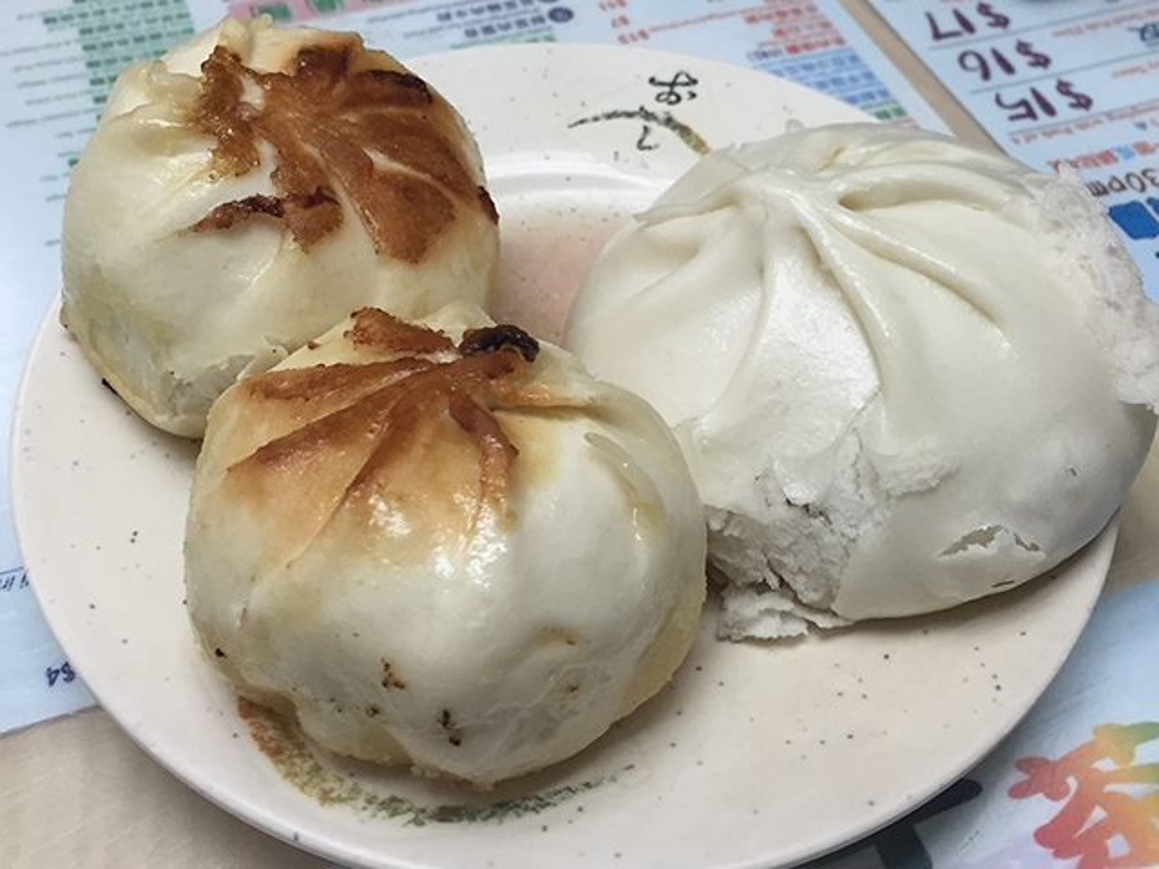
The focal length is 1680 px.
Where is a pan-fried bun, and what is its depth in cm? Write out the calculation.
Pixel: (261, 210)
Opposite edges: (66, 301), (460, 120)
Span in the image = sqrt((460 - 66)**2 + (301 - 120)**2) = 434 px
Real span ~ 6.9 cm
Depth = focal length * real span / span in the image = 1680 * 6.9 / 434 = 26.7 cm
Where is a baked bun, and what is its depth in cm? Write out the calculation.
Pixel: (442, 547)
Opposite edges: (192, 493), (703, 598)
Span in the image = sqrt((703 - 192)**2 + (598 - 493)**2) = 522 px
Real span ~ 7.2 cm
Depth = focal length * real span / span in the image = 1680 * 7.2 / 522 = 23.2 cm
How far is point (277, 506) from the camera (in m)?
0.230
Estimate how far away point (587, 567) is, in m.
0.230
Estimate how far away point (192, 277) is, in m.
0.263
